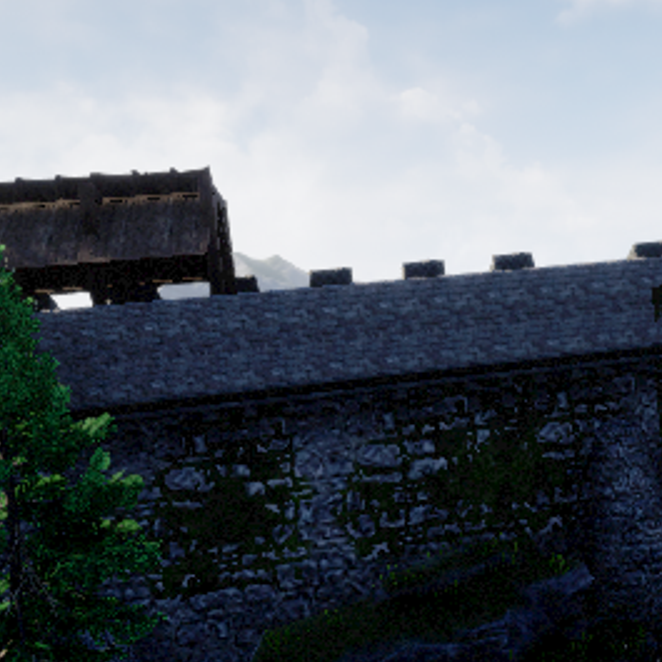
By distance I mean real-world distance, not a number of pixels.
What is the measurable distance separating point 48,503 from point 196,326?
26.1 feet

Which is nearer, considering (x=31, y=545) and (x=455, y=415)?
(x=31, y=545)

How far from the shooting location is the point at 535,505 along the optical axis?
21944 millimetres

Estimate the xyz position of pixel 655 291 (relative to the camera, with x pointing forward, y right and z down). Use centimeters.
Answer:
(2174, 937, -115)

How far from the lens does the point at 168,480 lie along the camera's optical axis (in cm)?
2226

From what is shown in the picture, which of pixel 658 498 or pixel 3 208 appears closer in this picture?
pixel 658 498

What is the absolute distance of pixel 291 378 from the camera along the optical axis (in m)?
21.9

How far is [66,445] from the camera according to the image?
48.2 ft

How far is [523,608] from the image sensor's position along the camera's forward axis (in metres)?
17.1

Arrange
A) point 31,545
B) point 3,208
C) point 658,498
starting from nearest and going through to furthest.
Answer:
point 31,545 → point 658,498 → point 3,208

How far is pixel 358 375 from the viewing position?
21778 millimetres

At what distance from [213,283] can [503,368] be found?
8.21 meters

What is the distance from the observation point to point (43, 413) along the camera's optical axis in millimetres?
14369

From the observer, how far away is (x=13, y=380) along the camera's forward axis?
1465 centimetres

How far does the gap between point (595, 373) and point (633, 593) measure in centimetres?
625

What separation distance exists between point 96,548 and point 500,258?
16.3 m

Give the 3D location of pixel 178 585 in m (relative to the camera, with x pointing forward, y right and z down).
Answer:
(22.08, -3.81, 6.82)

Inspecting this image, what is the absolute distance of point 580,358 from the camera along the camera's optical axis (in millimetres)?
21709

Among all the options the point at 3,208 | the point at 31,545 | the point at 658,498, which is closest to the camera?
the point at 31,545

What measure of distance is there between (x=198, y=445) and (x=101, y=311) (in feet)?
13.8

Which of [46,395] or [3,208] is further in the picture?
[3,208]

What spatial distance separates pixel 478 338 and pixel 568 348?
2591 millimetres

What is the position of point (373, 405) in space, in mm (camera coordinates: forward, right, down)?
(22239, 1308, 2127)
